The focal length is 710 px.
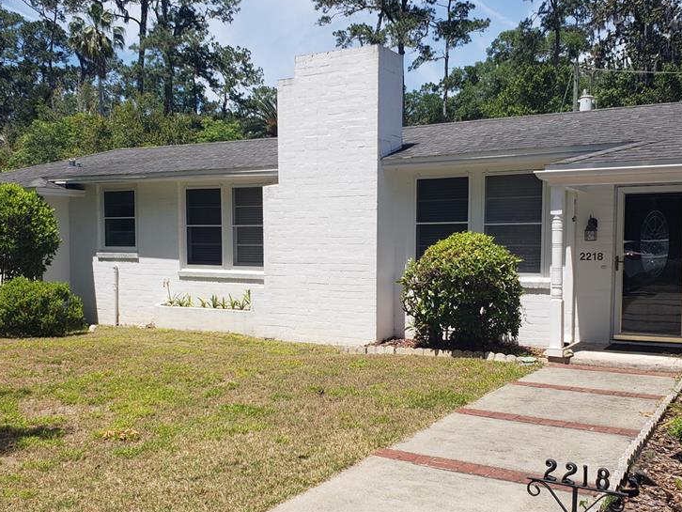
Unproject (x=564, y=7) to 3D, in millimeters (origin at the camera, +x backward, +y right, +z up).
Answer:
(-42243, 12928, 14355)

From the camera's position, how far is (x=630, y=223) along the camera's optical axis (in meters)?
11.1

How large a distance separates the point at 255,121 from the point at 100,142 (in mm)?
9925

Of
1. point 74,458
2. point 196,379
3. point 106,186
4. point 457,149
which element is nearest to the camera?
point 74,458

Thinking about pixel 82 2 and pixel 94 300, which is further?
pixel 82 2

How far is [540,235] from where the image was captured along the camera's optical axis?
11480 millimetres

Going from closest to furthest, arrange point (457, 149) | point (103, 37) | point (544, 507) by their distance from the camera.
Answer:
point (544, 507) < point (457, 149) < point (103, 37)

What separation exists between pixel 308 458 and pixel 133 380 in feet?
13.7

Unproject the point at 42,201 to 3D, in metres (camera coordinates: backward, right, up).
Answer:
(-14.52, -6.15, 1.12)

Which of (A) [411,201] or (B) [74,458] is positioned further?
(A) [411,201]

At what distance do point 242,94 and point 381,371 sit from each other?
4237 centimetres

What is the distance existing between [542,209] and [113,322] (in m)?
9.58

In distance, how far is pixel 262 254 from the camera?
14.1 meters

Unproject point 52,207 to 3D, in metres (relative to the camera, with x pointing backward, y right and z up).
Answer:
(-15.47, -6.34, 1.07)

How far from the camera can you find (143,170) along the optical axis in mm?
14789

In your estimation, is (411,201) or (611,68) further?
(611,68)

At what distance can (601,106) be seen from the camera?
35.0m

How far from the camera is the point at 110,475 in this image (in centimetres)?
564

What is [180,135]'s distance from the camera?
1442 inches

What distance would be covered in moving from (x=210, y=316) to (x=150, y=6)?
42.5 m

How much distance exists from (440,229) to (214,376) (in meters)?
4.85

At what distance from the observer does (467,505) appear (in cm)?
493

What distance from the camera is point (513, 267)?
35.2 feet
